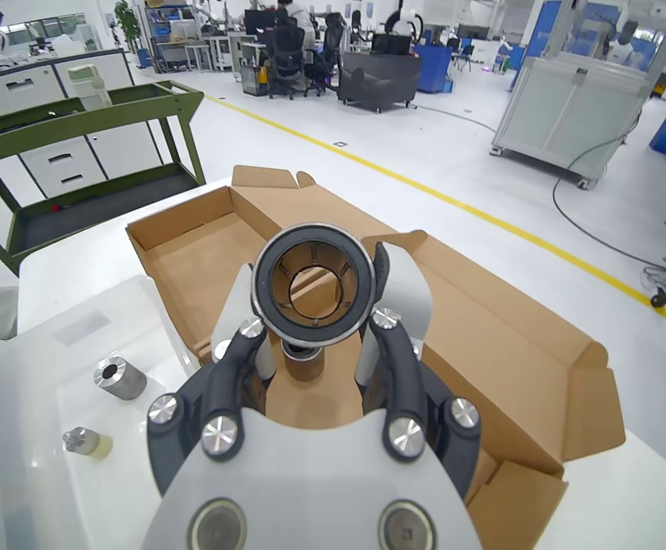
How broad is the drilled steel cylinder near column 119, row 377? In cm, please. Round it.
About 4 cm, judging by the image.
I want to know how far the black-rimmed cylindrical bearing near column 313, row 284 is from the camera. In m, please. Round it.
Around 0.36 m.
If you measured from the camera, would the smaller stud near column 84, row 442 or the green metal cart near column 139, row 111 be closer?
the smaller stud
